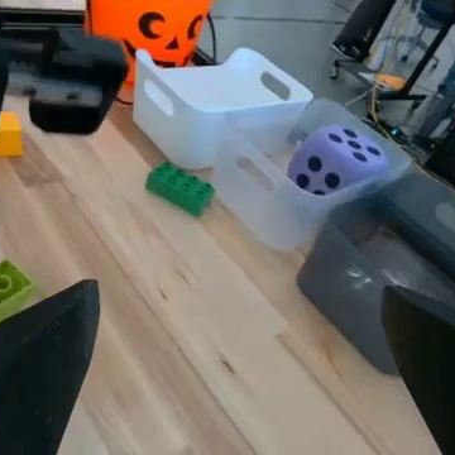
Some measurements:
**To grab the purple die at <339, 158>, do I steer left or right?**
Right.

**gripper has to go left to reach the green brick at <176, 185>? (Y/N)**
Y.

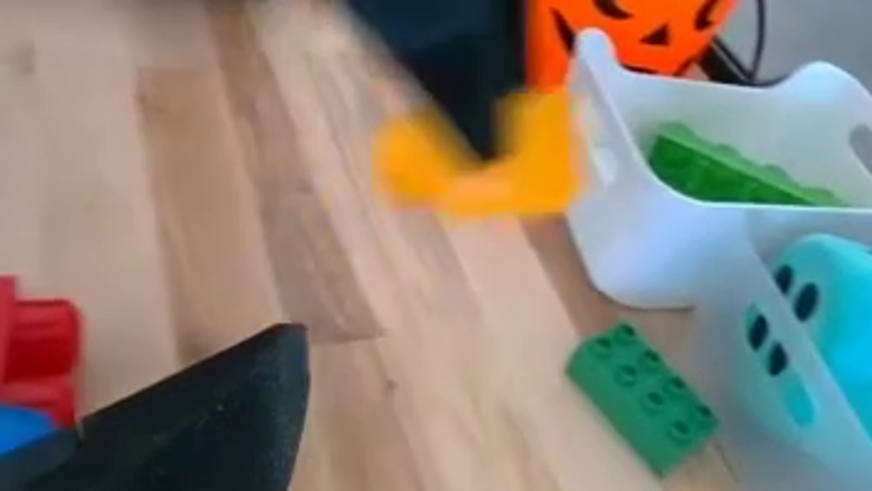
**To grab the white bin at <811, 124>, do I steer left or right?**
Right.

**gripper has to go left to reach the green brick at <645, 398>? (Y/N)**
N.

